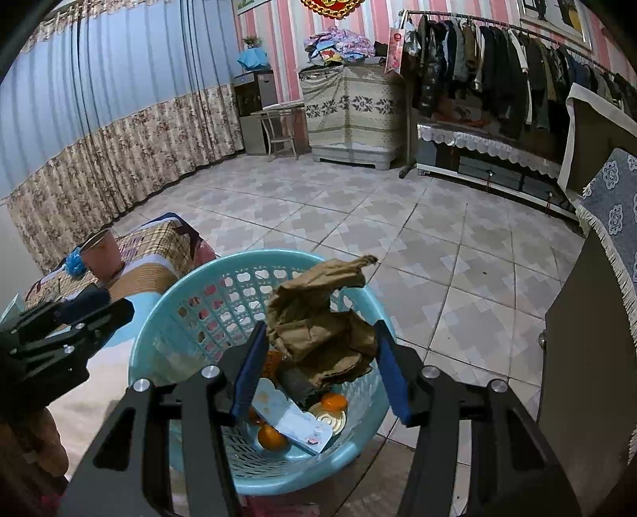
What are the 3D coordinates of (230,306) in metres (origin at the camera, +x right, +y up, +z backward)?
(-0.117, -0.060, -0.304)

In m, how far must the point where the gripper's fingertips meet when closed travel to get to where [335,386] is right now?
0.284

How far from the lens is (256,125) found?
239.3 centimetres

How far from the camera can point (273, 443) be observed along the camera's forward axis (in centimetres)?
28.1

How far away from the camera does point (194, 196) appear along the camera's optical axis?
6.171 feet

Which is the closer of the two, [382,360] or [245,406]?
[245,406]

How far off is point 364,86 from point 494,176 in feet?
3.768

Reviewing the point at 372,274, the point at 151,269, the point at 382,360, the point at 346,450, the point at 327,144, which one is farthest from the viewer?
the point at 327,144

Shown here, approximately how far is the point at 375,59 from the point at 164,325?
1863 millimetres

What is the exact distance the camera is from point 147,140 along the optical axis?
1822 millimetres

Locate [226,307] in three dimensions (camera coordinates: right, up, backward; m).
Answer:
(-0.121, -0.061, -0.301)

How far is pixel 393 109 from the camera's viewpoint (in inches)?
60.36

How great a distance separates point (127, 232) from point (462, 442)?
7.782 ft

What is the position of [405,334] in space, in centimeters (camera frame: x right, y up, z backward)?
(27.3, -23.4, -72.7)

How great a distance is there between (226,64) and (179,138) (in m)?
1.093

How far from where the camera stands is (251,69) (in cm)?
202.8

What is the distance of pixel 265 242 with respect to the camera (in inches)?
46.99

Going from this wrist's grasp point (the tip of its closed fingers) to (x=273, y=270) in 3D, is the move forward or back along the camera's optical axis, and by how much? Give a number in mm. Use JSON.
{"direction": "forward", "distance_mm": 158}

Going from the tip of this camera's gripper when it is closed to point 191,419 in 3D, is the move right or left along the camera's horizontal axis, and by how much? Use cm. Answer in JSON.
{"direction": "left", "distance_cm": 3.6}

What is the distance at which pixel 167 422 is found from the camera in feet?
0.188

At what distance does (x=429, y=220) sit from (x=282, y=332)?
129.1cm

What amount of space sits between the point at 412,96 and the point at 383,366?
2.078 metres

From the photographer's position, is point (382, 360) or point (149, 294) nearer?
point (382, 360)

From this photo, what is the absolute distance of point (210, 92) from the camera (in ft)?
6.891

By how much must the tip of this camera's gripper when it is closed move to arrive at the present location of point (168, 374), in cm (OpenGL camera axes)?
(-16.6, -8.7, -8.1)

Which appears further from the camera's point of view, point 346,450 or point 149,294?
point 149,294

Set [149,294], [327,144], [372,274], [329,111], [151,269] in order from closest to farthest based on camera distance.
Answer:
[149,294]
[151,269]
[372,274]
[329,111]
[327,144]
